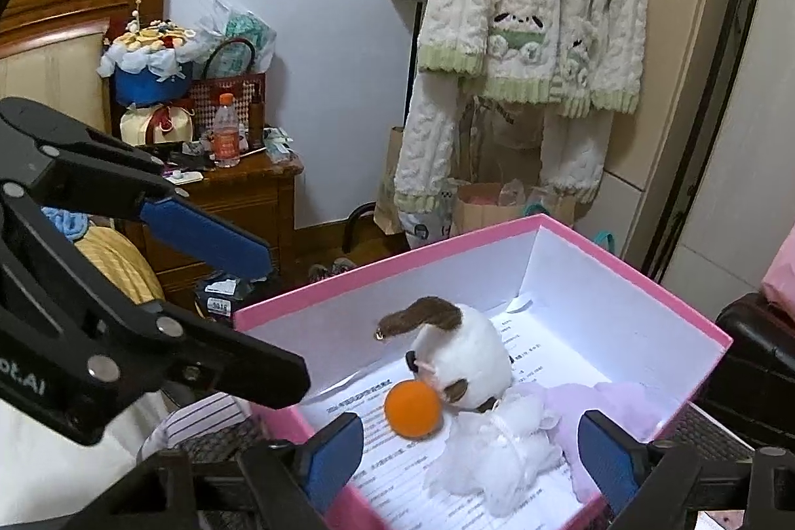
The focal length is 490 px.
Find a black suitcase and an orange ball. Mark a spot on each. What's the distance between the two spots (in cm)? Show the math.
Black suitcase: pixel (779, 388), depth ≈ 79.4 cm
Orange ball: pixel (411, 403), depth ≈ 33.7 cm
Difference in the image plane ≈ 63.9 cm
Depth difference = 79.4 - 33.7 = 45.7 cm
Total distance = sqrt(difference in the image plane^2 + depth difference^2) = sqrt(63.9^2 + 45.7^2) = 78.6 cm
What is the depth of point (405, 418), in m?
0.338
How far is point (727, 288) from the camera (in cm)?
103.7
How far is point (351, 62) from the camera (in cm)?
134.2
